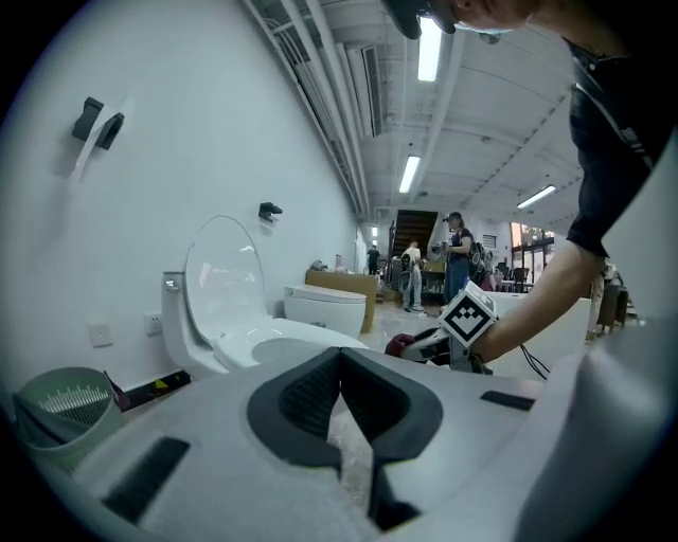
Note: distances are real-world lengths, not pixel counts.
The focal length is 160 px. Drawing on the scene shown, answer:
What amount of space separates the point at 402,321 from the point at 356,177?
276.2 cm

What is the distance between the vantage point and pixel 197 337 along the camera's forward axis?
0.368m

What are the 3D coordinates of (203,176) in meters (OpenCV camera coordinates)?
(-0.702, -0.492, 0.613)

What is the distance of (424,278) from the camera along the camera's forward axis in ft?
12.253

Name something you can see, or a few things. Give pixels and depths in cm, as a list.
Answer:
- cloth (399, 345): 28.6 cm
- toilet (238, 327): 47.4 cm

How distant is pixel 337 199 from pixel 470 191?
3292mm

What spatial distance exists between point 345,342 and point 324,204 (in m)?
2.225

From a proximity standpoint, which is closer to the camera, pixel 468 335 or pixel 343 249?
pixel 468 335

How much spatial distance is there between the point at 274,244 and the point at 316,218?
3.104 feet

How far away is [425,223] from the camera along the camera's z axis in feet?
14.835

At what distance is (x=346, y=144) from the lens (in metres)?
1.996

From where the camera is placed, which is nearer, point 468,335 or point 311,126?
point 468,335

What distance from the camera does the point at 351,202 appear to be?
163.58 inches

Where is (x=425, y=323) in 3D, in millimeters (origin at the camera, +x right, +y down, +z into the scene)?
(1310, 805, 2192)

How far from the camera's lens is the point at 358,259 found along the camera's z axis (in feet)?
16.979

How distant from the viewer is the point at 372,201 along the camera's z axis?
4.310m

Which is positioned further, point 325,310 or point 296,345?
point 325,310

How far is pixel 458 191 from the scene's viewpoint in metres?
3.143
